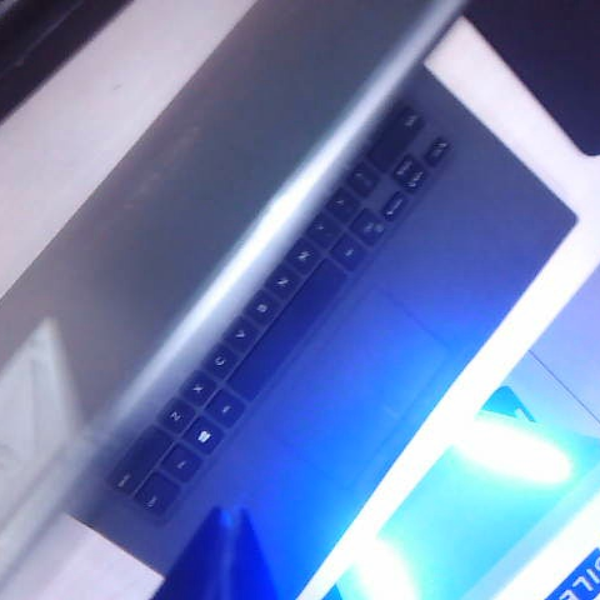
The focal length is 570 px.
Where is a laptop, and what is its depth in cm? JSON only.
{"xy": [271, 290], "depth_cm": 31.8}
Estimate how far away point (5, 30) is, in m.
0.26
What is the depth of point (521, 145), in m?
0.36
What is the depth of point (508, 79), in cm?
35.5
